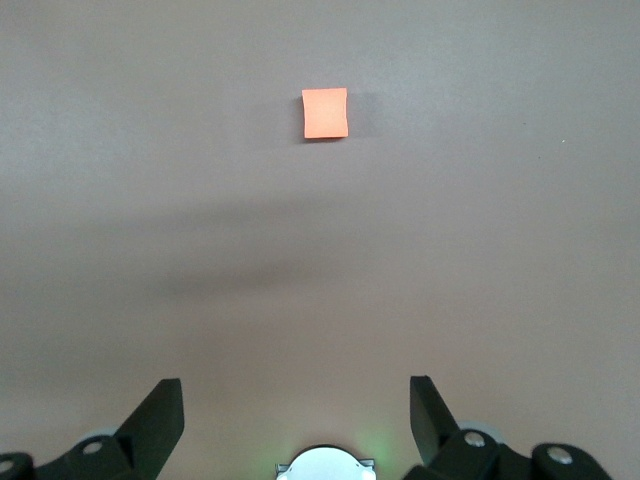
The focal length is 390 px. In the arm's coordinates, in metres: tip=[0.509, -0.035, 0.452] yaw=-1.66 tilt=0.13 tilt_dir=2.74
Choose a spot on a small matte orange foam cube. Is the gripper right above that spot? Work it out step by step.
Small matte orange foam cube: pixel (325, 104)
Spot straight below the gripper: (324, 209)
Offset right in the picture: about 0.004 m
Offset up in the picture: about 0.153 m
Picture right, in the arm's axes = (cos(yaw), sin(yaw)) = (cos(-1.66), sin(-1.66)) = (-0.089, -0.996)
Picture up, in the arm's axes = (-sin(yaw), cos(yaw)) = (0.996, -0.089)
Move = offset right * picture right + offset up * picture up = 0.004 * (-0.089, -0.996) + 0.153 * (0.996, -0.089) = (0.152, -0.018) m
Target = tip + move = (0.509, -0.035) + (0.152, -0.018) = (0.661, -0.053) m
Distance to move = sqrt(0.152^2 + (-0.018)^2) = 0.153 m
Lined up (within 0.02 m)? 0.153 >= 0.02, so no
